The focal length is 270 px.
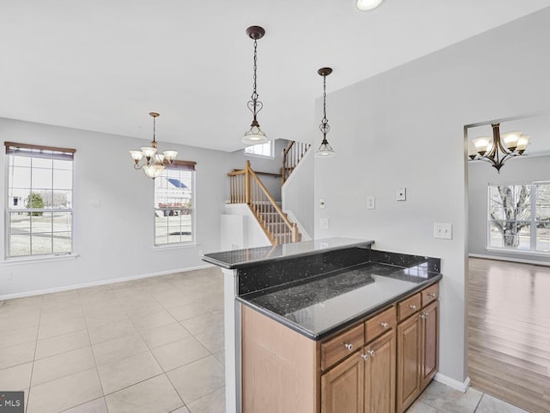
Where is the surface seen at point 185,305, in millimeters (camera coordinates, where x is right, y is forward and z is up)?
(-1303, 3907, -1423)

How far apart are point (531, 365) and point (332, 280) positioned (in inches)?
80.8

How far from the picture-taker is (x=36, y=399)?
197cm

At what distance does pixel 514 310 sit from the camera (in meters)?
3.77

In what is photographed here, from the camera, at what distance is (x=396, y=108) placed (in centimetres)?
256

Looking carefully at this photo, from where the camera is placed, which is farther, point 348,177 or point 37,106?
point 37,106

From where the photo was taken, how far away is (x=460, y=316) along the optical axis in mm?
2210

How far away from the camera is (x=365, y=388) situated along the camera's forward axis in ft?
5.03

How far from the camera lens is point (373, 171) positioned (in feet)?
8.97

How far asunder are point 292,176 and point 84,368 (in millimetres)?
5016

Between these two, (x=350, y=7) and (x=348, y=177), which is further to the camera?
(x=348, y=177)

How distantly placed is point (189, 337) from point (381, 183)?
8.49ft

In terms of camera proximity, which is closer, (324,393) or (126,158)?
(324,393)

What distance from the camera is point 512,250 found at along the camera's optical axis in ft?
23.5

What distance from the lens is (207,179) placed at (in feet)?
20.4

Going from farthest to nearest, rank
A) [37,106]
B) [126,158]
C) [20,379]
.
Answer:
[126,158], [37,106], [20,379]

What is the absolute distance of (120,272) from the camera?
5.04 meters

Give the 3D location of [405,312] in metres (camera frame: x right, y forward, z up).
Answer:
(0.87, 1.86, -0.71)

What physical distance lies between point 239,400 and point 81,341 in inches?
85.1

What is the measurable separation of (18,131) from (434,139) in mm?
5599

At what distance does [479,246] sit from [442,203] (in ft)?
22.9

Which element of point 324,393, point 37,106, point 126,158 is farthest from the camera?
point 126,158

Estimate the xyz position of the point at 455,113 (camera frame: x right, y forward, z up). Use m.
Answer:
(1.44, 2.23, 0.74)
